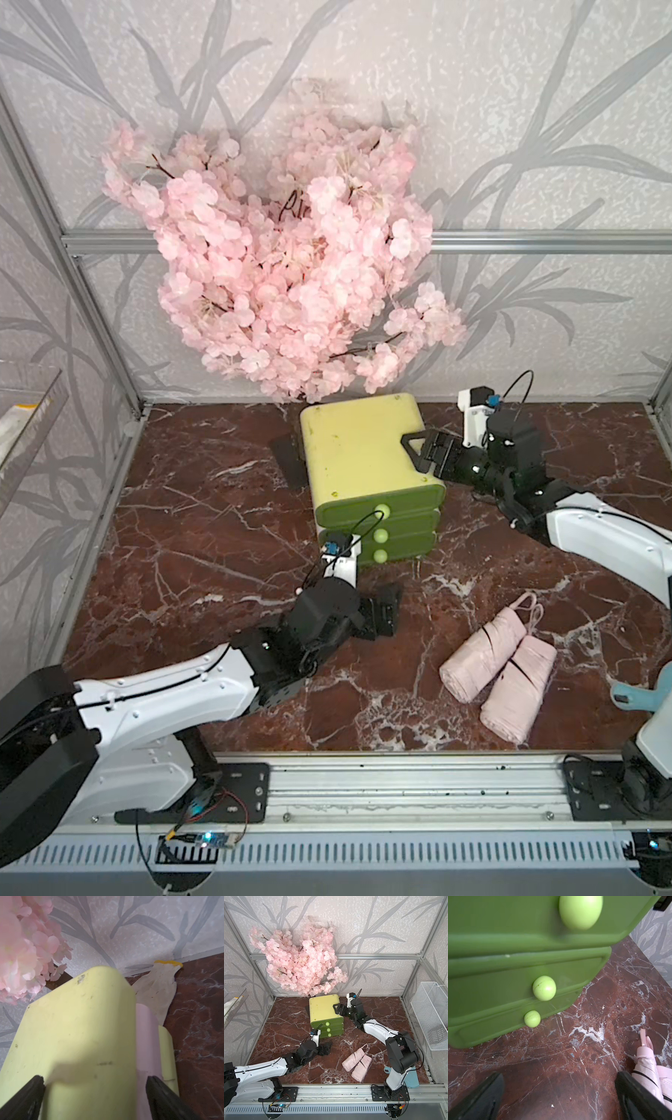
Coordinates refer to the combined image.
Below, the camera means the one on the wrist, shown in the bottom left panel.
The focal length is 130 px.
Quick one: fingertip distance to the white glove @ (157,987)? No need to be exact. Around 31 centimeters to the white glove @ (157,987).
